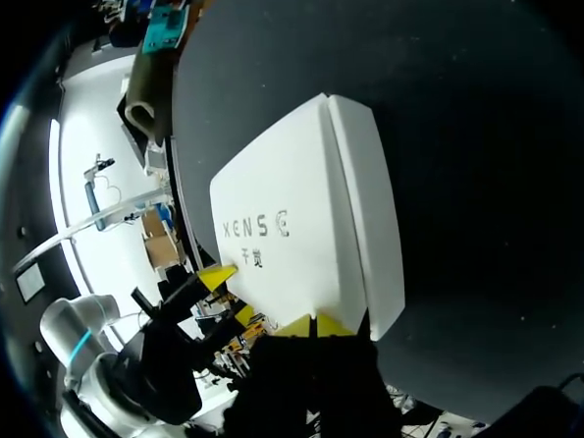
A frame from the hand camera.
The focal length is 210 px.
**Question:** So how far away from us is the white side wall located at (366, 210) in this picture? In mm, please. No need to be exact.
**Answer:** 97 millimetres.

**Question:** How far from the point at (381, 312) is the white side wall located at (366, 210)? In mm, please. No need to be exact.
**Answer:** 58 millimetres.

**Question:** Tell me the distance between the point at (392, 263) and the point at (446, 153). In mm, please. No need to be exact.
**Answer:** 71 millimetres.

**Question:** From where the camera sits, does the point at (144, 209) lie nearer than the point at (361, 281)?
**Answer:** No.

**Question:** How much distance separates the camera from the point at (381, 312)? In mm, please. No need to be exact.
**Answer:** 99 millimetres.

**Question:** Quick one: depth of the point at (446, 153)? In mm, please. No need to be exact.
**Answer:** 83 millimetres.

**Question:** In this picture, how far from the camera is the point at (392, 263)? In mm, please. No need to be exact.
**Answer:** 109 millimetres.

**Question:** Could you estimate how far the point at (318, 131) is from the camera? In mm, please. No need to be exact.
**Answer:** 93 millimetres.

